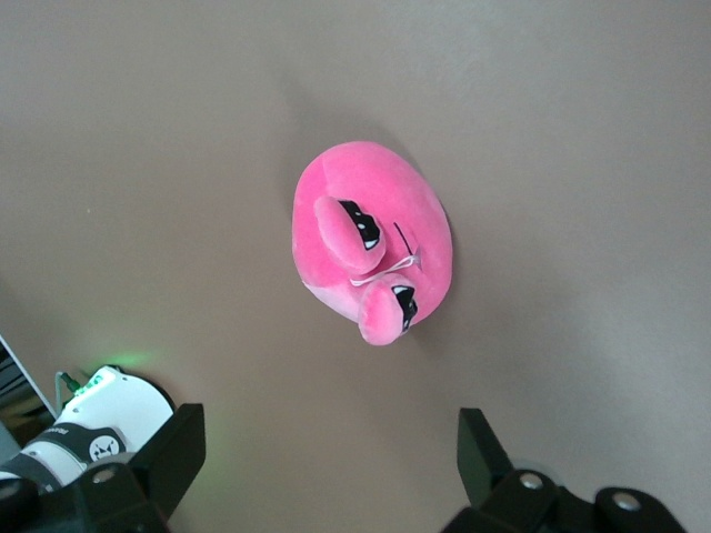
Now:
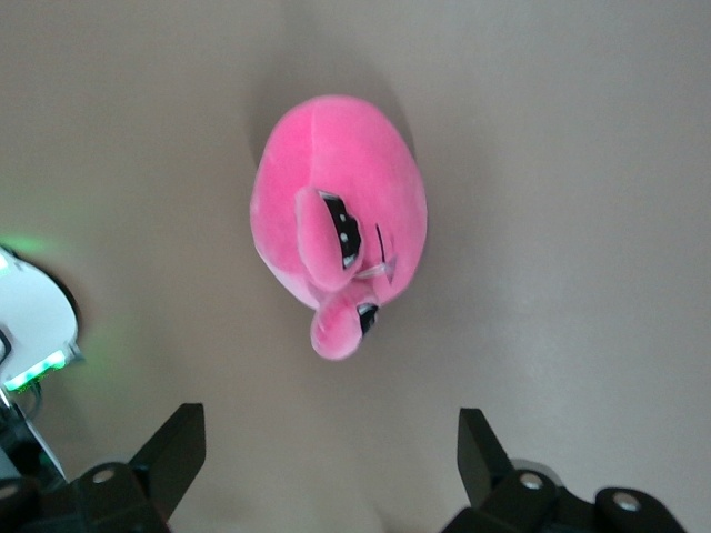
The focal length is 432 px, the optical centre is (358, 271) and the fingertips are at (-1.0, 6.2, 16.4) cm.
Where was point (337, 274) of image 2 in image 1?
[361, 253]
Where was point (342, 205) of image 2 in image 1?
[356, 206]
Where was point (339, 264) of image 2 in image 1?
[361, 245]
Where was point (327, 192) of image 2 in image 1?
[341, 199]
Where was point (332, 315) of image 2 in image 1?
[371, 299]
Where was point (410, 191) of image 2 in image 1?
[419, 193]
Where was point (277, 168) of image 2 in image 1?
[303, 205]
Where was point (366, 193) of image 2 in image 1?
[378, 199]
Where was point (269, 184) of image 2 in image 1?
[301, 221]
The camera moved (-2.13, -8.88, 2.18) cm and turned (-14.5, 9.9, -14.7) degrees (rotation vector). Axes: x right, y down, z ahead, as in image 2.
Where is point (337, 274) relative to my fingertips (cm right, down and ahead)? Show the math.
Match in image 1: (361, 253)
Lens distortion: small
Corrected for the turn = (361, 253) rotated by (14.5, -9.9, 14.7) degrees = (304, 131)
Shift in y = 131 - 274 = -143 px
Pixels from centre = 131 - 271 = -140 px
Depth = (focal length * move down - pixels from centre * move ahead) / shift = (432 * (-8.88) - (-140) * 2.18) / (-143) = (-3836.16 - (-305.2)) / (-143) = -3530.96 / (-143) = 24.7 cm
Right of the camera = (x - centre x) * depth / focal length = (337 - 358) * 24.7 / 432 = -1.2 cm
Down from the camera = (y - centre y) * depth / focal length = (274 - 271) * 24.7 / 432 = 0.2 cm
Offset = (right, down, depth) - fingertips = (-1.2, 0.2, 24.7) - (-1.0, 6.2, 16.4) = (-0.2, -6.0, 8.3) cm
Between the fingers? no
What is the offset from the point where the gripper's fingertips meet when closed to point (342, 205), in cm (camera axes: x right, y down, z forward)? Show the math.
Match in image 1: (356, 206)
Lens distortion: small
Corrected for the turn = (356, 206) rotated by (14.5, -9.9, 14.7) degrees = (311, 78)
Shift in y = 78 - 205 = -127 px
Pixels from centre = 78 - 271 = -193 px
Depth = (focal length * move down - pixels from centre * move ahead) / shift = (432 * (-8.88) - (-193) * 2.18) / (-127) = (-3836.16 - (-420.74)) / (-127) = -3415.42 / (-127) = 26.9 cm
Right of the camera = (x - centre x) * depth / focal length = (342 - 358) * 26.9 / 432 = -1.0 cm
Down from the camera = (y - centre y) * depth / focal length = (205 - 271) * 26.9 / 432 = -4.1 cm
Offset = (right, down, depth) - fingertips = (-1.0, -4.1, 26.9) - (-1.0, 6.2, 16.4) = (0.0, -10.3, 10.5) cm
Between the fingers? no
